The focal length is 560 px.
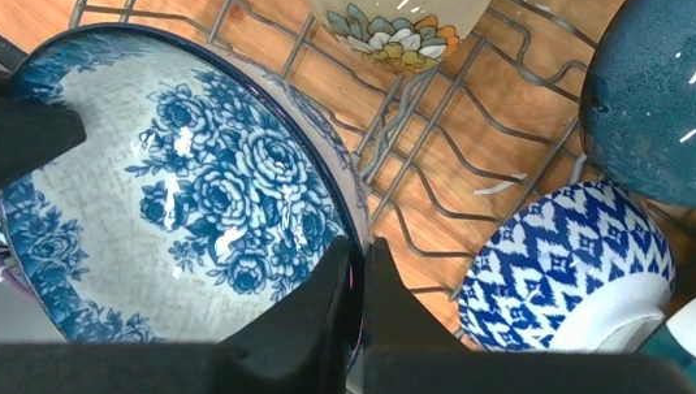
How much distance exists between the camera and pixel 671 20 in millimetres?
198

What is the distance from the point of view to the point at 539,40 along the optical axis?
1.024 feet

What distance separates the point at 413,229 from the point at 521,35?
138mm

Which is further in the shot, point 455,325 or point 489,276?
point 455,325

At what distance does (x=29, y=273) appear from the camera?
0.180m

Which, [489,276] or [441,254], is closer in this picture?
[489,276]

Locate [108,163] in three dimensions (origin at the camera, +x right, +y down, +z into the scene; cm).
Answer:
(-7.7, -1.1, 18.6)

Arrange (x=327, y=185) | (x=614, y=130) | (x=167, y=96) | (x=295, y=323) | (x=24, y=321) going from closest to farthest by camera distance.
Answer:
(x=295, y=323)
(x=327, y=185)
(x=167, y=96)
(x=614, y=130)
(x=24, y=321)

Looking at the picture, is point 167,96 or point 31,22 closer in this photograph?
point 167,96

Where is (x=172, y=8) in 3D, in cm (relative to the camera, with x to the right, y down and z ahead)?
(-12.1, -13.1, 39.1)

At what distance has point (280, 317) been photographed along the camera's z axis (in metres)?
0.091

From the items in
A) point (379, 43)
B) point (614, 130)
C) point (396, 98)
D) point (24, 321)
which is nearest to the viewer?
point (614, 130)

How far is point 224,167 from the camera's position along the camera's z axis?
0.620 feet

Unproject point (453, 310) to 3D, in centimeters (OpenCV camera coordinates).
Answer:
(7.0, 7.4, 36.8)

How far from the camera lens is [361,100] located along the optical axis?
1.173 ft

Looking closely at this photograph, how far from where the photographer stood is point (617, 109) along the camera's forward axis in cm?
21.8

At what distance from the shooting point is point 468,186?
0.345m

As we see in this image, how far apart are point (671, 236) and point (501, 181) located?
101 mm

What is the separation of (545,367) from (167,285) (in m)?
0.182

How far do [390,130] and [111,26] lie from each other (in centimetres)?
23.6

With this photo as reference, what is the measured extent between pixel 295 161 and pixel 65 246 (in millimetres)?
80

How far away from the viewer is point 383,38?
0.254 meters

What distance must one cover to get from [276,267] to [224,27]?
24.0 centimetres
